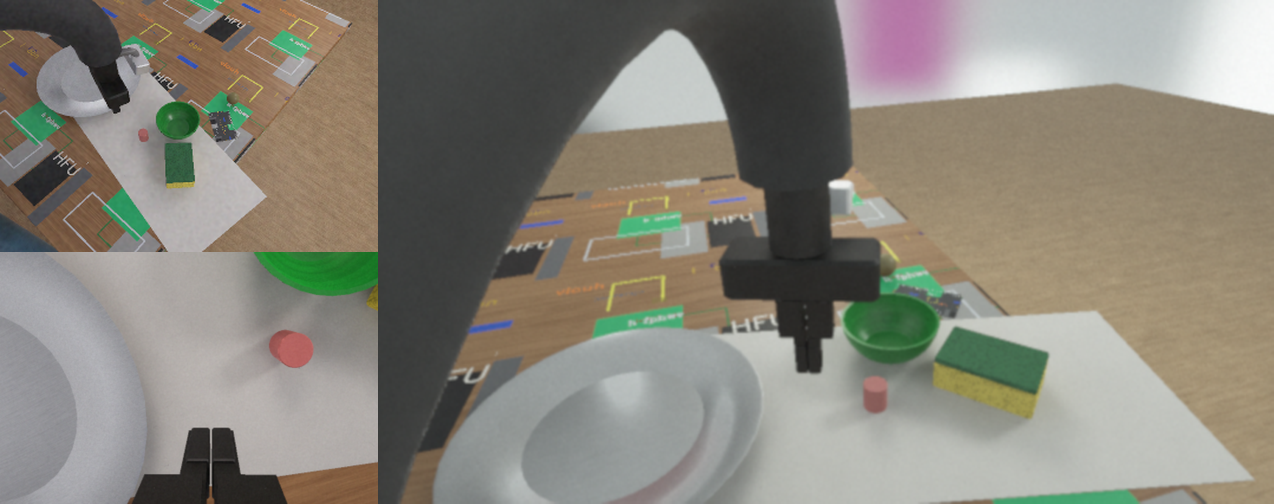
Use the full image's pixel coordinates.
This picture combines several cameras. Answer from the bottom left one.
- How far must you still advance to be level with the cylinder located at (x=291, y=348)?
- 4.7 cm.
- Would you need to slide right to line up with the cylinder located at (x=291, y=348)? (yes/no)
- Yes.
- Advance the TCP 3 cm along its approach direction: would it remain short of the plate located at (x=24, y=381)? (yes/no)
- Yes.
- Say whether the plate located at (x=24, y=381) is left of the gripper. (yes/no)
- Yes.
